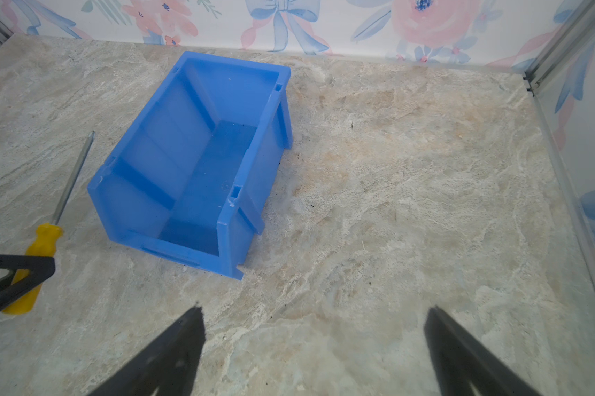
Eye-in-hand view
Input: Measure the sideways offset of the blue bin @ (x=178, y=189) from the jaws. Roughly is fine. Don't use digits.
Output: left twenty-one centimetres
Input: Measure the sideways offset of the screwdriver @ (x=48, y=232) from the jaws. Roughly is fine. Don't use digits.
Output: left twenty-five centimetres
Input: Forward distance along the approach axis, fingertips to the screwdriver @ (x=48, y=232)? Roughly is fine. Don't use digits.
Output: eleven centimetres
Input: How far must the jaws travel forward to reach the level of the blue bin @ (x=178, y=189)? Roughly is fine. Don't use digits.
Output: twenty-four centimetres
